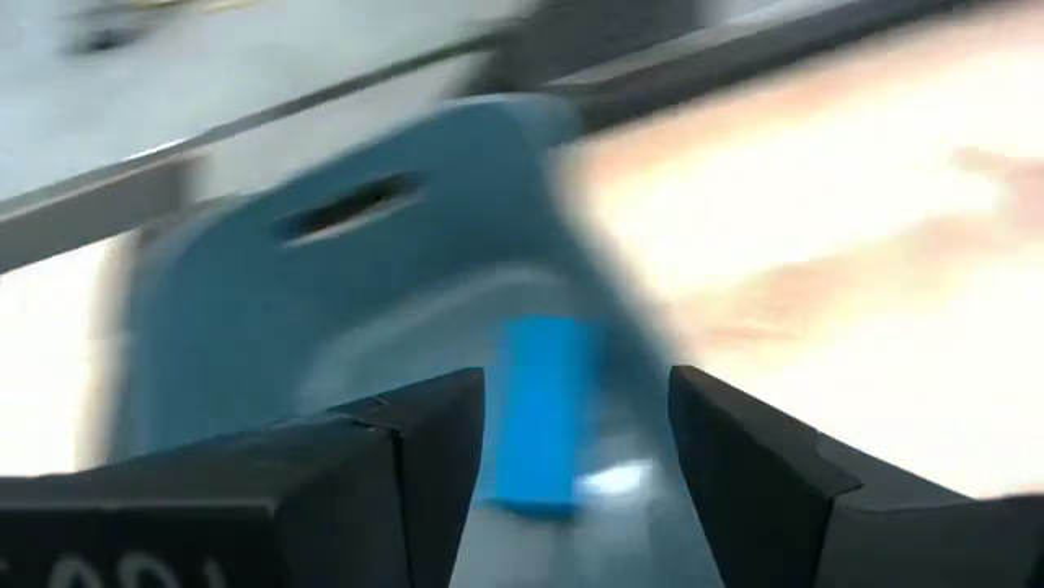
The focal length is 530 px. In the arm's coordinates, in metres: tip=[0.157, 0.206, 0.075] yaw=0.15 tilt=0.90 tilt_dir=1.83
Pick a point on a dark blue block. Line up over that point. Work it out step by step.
Dark blue block: at (539, 409)
Where the gripper would land: (594, 485)
Error right in the image: about -0.016 m
Error up in the image: about 0.020 m
Image right, in the arm's axes = (cos(yaw), sin(yaw)) = (cos(0.15), sin(0.15)) = (0.989, 0.149)
Image up, in the arm's axes = (-sin(yaw), cos(yaw)) = (-0.149, 0.989)
Move = error right * image right + error up * image up = -0.016 * (0.989, 0.149) + 0.020 * (-0.149, 0.989) = (-0.019, 0.017) m
Goal = tip + move = (0.157, 0.206) + (-0.019, 0.017) = (0.138, 0.223) m
Distance to move = sqrt((-0.019)^2 + 0.017^2) = 0.025 m
Lined up before the move (within 0.02 m)? 0.025 >= 0.02, so no
